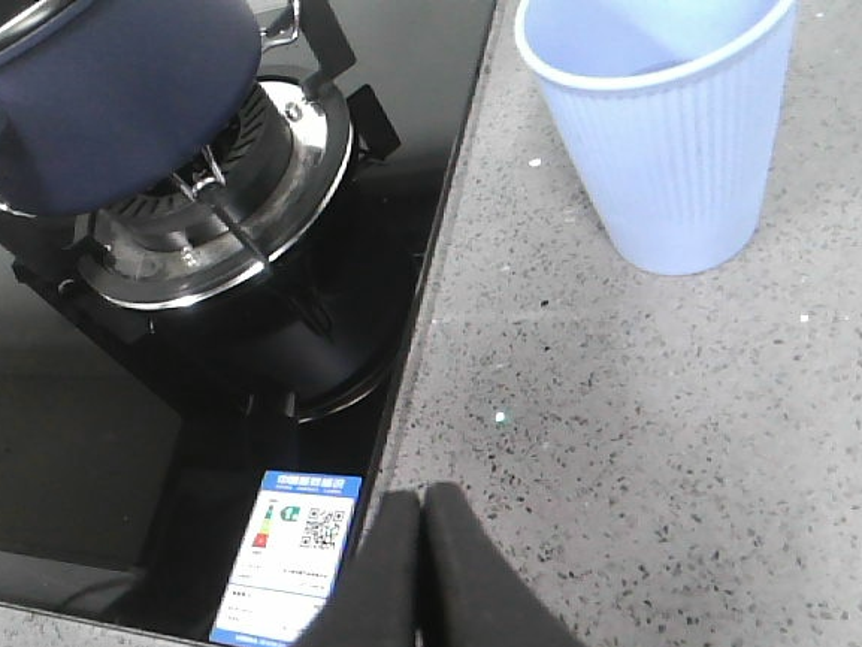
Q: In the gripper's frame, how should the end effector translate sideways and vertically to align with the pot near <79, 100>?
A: left 13.5 centimeters, up 5.8 centimeters
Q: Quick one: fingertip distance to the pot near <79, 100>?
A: approximately 25.9 centimeters
